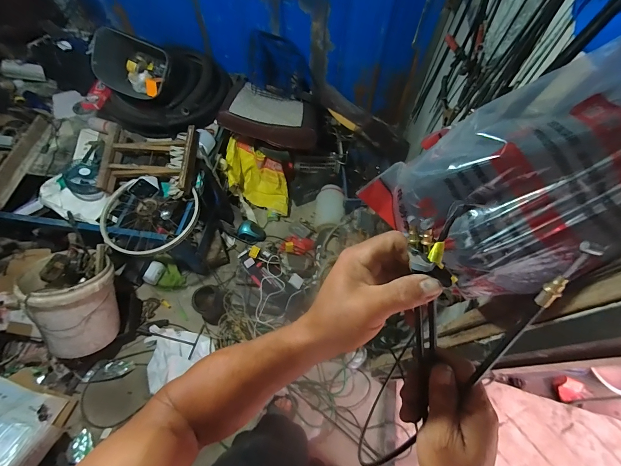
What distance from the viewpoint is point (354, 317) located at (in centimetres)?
23.1

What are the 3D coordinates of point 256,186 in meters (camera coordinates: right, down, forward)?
(-0.337, -0.287, 1.816)

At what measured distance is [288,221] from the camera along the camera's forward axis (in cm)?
179.8

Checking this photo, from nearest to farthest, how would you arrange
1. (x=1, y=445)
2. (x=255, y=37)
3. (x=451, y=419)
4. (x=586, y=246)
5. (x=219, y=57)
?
(x=586, y=246) → (x=451, y=419) → (x=1, y=445) → (x=255, y=37) → (x=219, y=57)

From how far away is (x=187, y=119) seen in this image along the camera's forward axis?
60.01 inches

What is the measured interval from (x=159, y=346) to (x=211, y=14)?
1.902 meters

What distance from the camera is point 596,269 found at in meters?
0.317

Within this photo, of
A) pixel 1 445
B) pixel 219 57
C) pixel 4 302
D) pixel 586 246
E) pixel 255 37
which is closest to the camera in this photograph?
pixel 586 246

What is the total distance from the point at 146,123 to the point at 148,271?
80.3 centimetres

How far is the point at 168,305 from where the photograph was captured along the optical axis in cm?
153.5

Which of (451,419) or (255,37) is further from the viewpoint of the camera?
(255,37)

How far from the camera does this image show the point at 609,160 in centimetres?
26.7

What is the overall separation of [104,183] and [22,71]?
4.064 ft

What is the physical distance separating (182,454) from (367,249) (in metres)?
0.270

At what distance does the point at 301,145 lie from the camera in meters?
1.604

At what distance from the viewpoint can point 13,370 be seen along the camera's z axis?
4.435 feet

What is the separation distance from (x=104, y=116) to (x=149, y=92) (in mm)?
292

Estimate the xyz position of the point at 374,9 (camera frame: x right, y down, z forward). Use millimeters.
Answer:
(325, -1128, 1477)

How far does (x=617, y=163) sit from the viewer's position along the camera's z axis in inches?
10.45

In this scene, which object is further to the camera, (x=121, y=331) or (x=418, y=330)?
(x=121, y=331)

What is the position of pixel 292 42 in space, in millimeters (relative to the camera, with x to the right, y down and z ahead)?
(-105, -1108, 1703)

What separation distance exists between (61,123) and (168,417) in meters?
1.984

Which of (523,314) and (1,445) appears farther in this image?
(1,445)
